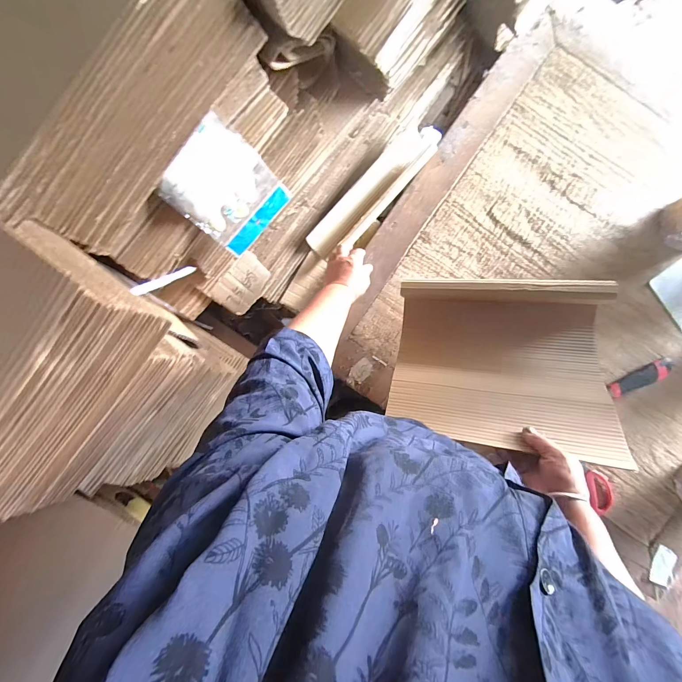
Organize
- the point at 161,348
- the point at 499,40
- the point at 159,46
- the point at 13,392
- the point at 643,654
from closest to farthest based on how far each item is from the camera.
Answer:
1. the point at 643,654
2. the point at 13,392
3. the point at 159,46
4. the point at 161,348
5. the point at 499,40

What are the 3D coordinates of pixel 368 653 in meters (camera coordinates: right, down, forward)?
(0.012, 0.137, 0.139)

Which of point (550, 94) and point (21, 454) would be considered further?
point (550, 94)

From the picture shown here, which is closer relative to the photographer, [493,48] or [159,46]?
[159,46]

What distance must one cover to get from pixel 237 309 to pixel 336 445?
1.684 ft

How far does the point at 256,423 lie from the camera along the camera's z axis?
0.247 metres

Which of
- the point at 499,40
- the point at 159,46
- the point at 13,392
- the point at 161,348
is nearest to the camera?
the point at 13,392

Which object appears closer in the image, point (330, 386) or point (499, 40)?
point (330, 386)

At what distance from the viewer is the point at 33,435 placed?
12.70 inches

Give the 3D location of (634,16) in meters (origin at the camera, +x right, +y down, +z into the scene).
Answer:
(1.104, -1.221, 1.184)

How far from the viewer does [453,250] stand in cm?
70.8

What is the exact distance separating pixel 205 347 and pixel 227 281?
142 mm

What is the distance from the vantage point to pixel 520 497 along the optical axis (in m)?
0.247

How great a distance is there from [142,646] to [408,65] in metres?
0.775

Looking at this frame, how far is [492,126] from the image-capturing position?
2.284ft

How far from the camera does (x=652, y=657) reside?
180 mm

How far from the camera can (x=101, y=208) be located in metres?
0.381

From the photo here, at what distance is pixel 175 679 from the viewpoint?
10.6 centimetres

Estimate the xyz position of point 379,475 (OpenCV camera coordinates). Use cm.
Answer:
(2.4, 8.5, 19.8)

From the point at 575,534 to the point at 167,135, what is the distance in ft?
1.857

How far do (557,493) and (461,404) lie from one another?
7.49 inches

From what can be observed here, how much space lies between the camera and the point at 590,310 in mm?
540

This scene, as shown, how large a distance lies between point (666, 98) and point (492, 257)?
136.8 centimetres
